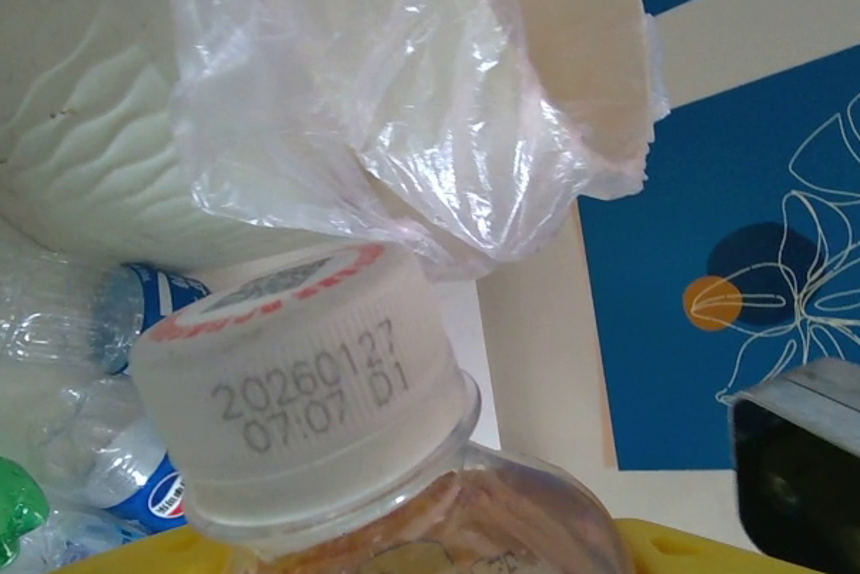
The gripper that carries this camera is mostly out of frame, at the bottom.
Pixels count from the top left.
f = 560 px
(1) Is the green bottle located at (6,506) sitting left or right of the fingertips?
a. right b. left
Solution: b. left
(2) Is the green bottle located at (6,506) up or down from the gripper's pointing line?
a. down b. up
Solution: a. down
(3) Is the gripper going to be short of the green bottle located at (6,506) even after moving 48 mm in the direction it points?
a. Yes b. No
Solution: a. Yes
